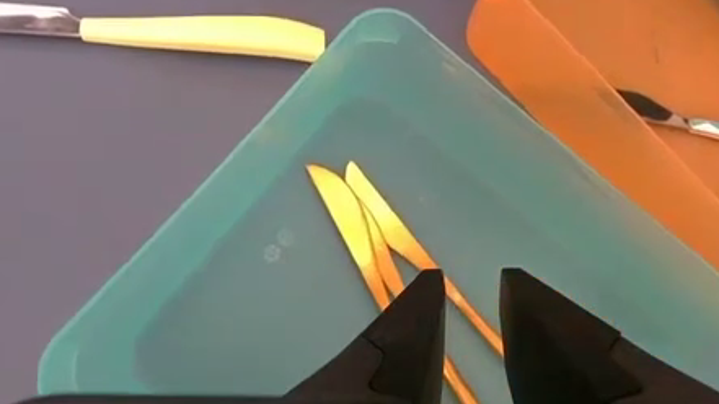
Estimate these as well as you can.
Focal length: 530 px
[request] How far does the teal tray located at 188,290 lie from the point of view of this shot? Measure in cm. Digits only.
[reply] 24
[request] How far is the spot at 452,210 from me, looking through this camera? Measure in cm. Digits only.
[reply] 27
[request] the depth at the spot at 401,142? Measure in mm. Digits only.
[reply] 269
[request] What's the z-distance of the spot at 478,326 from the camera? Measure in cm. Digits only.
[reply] 25
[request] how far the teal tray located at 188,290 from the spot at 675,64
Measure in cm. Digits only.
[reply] 31
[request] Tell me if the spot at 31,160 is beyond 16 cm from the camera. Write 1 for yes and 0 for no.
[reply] 1
